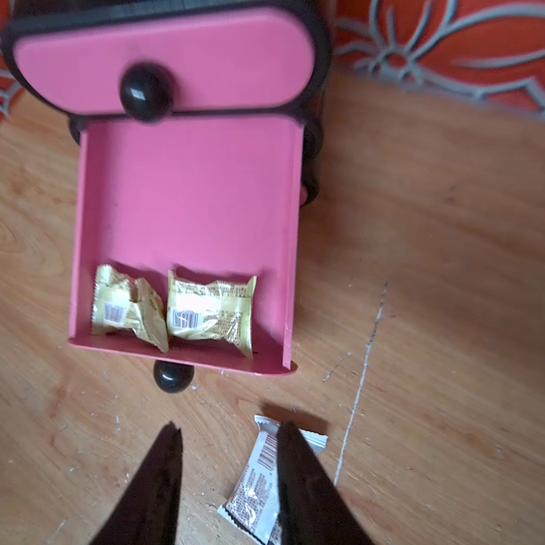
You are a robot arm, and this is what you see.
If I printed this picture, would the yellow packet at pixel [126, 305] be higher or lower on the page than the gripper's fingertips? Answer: Higher.
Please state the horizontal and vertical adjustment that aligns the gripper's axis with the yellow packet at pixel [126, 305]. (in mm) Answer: Left: 81 mm, then down: 44 mm.
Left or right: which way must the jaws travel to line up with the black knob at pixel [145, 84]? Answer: Left.
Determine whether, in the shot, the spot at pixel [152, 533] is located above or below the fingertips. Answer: Below.
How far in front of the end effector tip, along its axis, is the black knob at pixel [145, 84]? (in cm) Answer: 12.5 cm.
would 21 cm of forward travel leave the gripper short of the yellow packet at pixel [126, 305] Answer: No.
